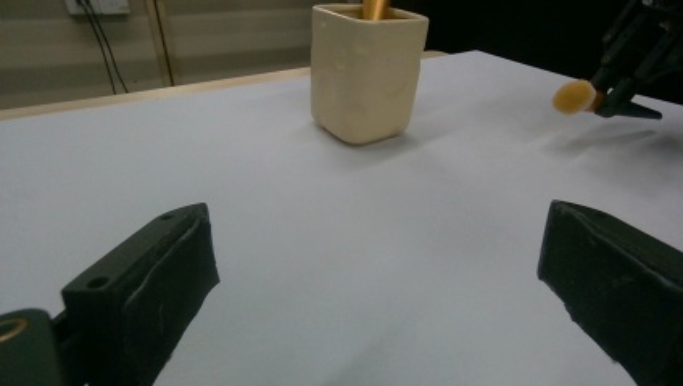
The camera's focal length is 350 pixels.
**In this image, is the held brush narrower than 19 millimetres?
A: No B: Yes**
A

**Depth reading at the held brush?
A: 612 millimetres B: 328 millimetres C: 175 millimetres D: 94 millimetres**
B

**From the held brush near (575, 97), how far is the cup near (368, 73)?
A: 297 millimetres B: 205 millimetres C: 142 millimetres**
B

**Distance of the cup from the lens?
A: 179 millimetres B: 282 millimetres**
B

